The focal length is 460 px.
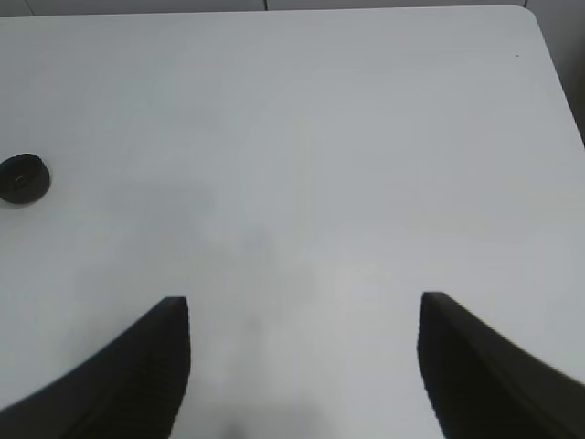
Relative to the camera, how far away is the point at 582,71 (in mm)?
650

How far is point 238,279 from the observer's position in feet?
1.250

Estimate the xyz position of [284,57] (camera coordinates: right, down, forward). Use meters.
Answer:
(-0.010, -0.176, 0.552)

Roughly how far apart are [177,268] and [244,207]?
0.082 m

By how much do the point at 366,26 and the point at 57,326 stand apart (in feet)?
1.577

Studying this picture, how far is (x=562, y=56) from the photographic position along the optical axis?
0.634m

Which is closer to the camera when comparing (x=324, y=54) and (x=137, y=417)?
(x=137, y=417)

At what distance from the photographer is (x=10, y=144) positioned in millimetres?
477

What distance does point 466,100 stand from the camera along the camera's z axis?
49.9 centimetres

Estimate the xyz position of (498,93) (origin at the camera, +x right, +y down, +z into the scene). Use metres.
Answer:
(0.224, -0.120, 0.502)

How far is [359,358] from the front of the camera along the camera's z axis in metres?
0.341

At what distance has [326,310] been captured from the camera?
0.364 m

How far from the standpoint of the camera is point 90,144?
18.69 inches

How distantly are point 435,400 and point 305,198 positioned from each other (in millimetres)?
349

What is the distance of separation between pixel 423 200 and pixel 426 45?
236 millimetres

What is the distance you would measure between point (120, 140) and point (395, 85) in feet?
1.001

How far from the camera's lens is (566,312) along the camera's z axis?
14.09 inches

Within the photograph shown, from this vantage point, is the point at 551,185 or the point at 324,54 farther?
the point at 324,54

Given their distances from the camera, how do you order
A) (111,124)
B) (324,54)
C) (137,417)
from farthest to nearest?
1. (324,54)
2. (111,124)
3. (137,417)

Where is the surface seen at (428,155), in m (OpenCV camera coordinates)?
(0.134, -0.047, 0.455)

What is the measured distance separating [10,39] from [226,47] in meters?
0.275

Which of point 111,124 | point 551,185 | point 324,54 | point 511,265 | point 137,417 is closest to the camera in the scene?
point 137,417

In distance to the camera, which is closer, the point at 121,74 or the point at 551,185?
the point at 551,185
